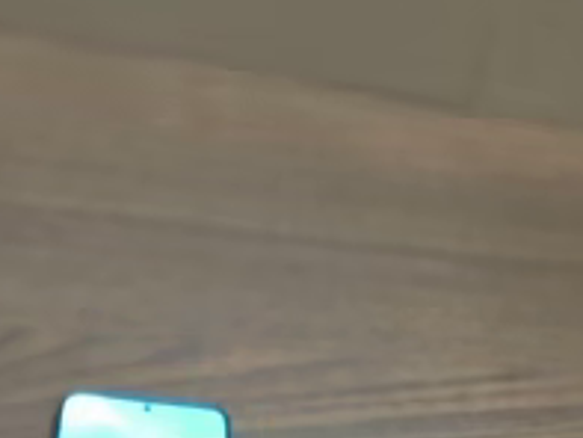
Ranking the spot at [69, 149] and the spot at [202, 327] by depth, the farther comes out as the spot at [69, 149].
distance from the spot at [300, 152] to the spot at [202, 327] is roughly 17 centimeters
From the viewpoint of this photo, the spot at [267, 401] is 47 centimeters away.
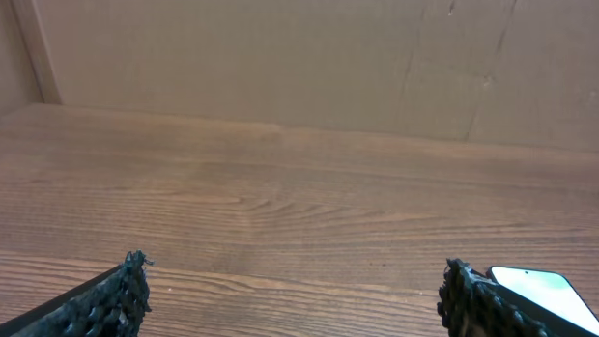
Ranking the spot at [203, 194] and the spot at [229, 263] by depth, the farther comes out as the spot at [203, 194].
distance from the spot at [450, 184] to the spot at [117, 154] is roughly 51 centimeters
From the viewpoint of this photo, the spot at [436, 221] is 39 centimeters away.
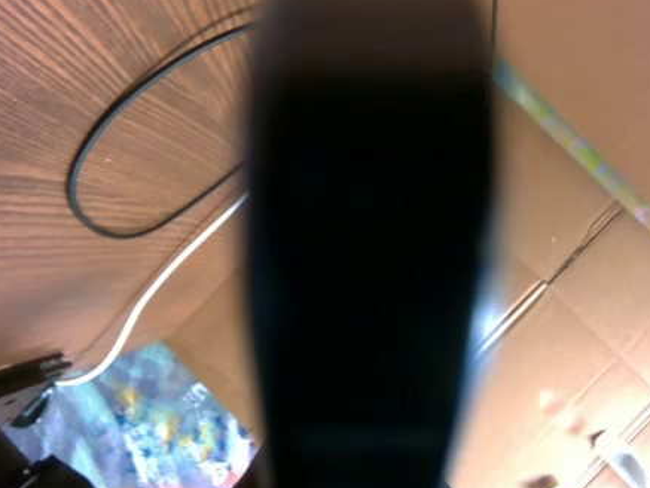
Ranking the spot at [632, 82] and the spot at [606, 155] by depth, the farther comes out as the spot at [606, 155].
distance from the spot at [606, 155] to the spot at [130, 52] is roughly 85 centimeters
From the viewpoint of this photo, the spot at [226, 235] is 68 centimeters away.
